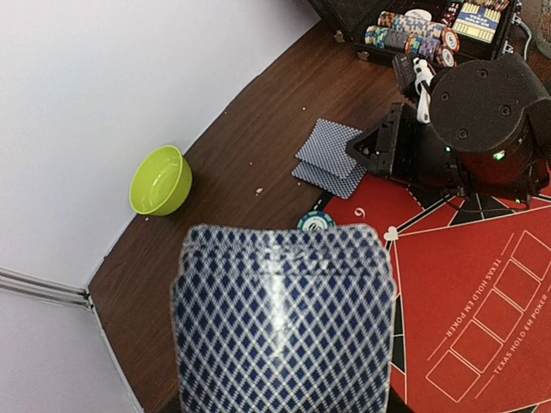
Estimate depth: the surface at <312, 20>.
A: 8.7 cm
B: 15.2 cm
C: 46.2 cm
D: 26.5 cm
C
The surface at <278, 79> is less than 60 cm from camera, true?
A: No
B: Yes
B
I'm trying to tell which is farther from the camera, the surface at <58, 135> or the surface at <138, 146>.
A: the surface at <58, 135>
B: the surface at <138, 146>
B
Find the distance between the surface at <310, 255> and the camera.
A: 11.3 cm
B: 3.5 cm
C: 2.0 cm
D: 6.3 cm
D
Which of the surface at <137, 334> and the surface at <105, 221> is the camera farther from?
A: the surface at <105, 221>
B: the surface at <137, 334>
A
